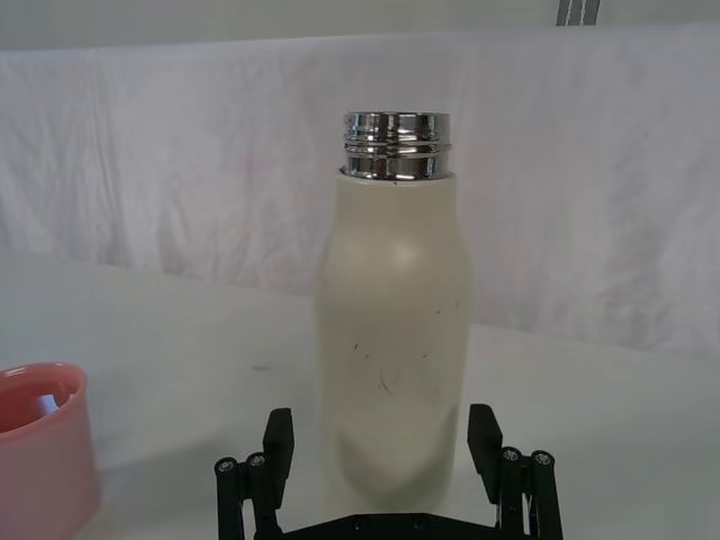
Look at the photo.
Operator: Tell me if the point at (304, 43) is farther away than the point at (277, 271). Answer yes or no.
Robot: no
Operator: I'm trying to tell which is farther from the camera, the point at (70, 90) or the point at (559, 189).
Robot: the point at (70, 90)
Operator: What is the distance between the point at (304, 43) and the point at (502, 258), measured point to point, in centimeters?
Robot: 34.9 cm
